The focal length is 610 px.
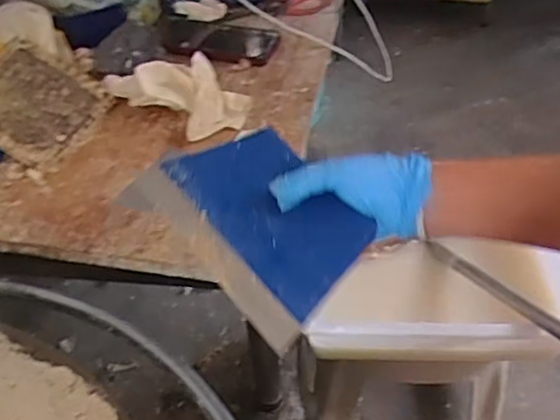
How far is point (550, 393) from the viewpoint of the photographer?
1.090 m

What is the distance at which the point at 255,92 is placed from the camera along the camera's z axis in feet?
2.617

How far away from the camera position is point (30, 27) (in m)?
0.803

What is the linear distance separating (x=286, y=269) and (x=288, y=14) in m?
0.622

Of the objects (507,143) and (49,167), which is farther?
(507,143)

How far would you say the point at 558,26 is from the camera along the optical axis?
1.903 m

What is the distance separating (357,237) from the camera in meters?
0.465

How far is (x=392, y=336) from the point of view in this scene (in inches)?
27.35

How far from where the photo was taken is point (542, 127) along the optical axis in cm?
161.3

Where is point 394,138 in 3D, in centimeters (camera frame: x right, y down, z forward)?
(29.9, -18.8, 160.9)

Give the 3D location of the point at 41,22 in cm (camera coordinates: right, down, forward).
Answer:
(-32.3, -25.4, 81.2)

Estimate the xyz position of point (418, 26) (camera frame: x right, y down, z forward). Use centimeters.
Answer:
(47.4, -62.9, 210.6)

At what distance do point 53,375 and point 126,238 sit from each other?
0.171 metres

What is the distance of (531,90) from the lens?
1633 millimetres

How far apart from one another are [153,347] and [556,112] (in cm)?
138.8

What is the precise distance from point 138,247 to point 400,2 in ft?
5.929

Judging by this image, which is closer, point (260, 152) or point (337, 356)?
point (260, 152)

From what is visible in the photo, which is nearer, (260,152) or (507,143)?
(260,152)

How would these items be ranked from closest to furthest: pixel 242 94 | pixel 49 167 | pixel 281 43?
pixel 49 167 < pixel 242 94 < pixel 281 43

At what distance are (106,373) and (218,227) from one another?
770mm

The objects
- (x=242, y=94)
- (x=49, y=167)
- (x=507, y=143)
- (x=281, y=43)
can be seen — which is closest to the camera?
(x=49, y=167)

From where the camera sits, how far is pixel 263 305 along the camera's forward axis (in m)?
0.434

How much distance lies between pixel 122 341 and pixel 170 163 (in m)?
0.704
